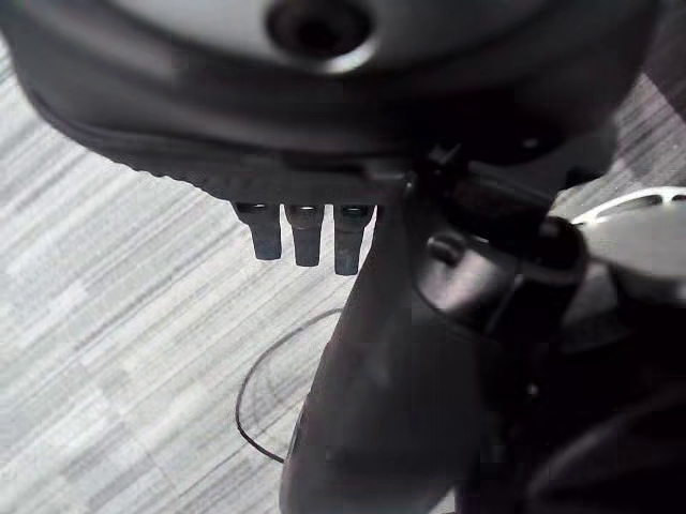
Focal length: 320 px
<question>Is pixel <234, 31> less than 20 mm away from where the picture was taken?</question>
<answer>No</answer>
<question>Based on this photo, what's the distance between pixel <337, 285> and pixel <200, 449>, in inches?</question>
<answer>15.8 in</answer>
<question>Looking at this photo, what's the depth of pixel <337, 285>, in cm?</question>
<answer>63.4 cm</answer>
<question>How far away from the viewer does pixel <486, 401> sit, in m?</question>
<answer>0.082 m</answer>
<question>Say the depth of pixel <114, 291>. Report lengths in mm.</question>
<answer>630 mm</answer>
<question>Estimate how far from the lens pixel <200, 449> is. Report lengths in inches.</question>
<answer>23.9 in</answer>
